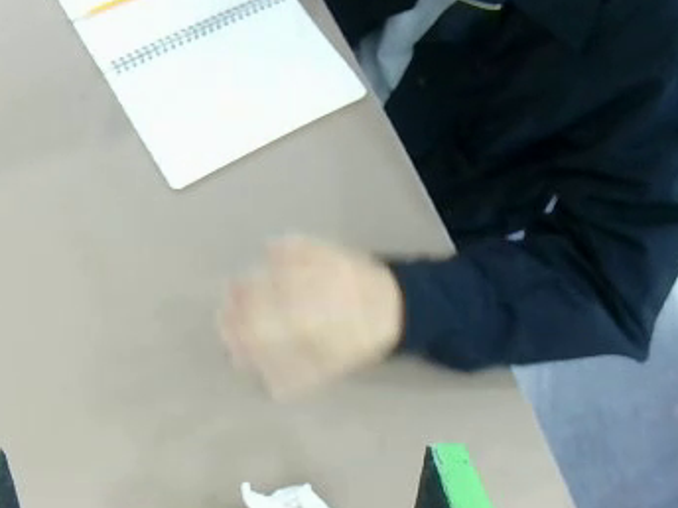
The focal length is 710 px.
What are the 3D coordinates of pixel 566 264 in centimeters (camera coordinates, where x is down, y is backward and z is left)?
(0.8, -57.9, -19.0)

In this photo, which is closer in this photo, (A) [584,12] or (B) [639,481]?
(A) [584,12]

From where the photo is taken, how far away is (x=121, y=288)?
1.909ft

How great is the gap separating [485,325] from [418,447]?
12.3 cm

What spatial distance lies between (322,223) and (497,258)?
0.519ft

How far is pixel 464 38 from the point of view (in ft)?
2.157

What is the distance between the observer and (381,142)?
67.0 cm

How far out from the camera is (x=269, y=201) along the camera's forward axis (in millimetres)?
631

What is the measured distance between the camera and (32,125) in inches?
24.15

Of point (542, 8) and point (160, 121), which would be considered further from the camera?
point (160, 121)

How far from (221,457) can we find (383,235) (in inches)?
9.43

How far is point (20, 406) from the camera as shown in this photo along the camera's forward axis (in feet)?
1.752

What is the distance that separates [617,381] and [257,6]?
1.336 meters

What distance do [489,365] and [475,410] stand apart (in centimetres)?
5.6

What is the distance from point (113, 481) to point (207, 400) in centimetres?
10.1

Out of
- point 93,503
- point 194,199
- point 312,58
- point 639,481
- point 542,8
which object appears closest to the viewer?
point 93,503

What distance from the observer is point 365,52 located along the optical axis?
0.853m

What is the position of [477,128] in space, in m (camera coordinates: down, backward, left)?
(-0.122, -0.686, -0.136)

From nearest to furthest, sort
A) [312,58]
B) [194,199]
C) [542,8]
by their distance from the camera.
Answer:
[542,8] → [194,199] → [312,58]

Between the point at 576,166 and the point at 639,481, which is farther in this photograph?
the point at 639,481

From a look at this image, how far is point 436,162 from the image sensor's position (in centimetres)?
76.7

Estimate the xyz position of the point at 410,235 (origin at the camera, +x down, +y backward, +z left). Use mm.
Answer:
(-17, -646, -65)

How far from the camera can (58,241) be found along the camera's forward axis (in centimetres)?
58.4
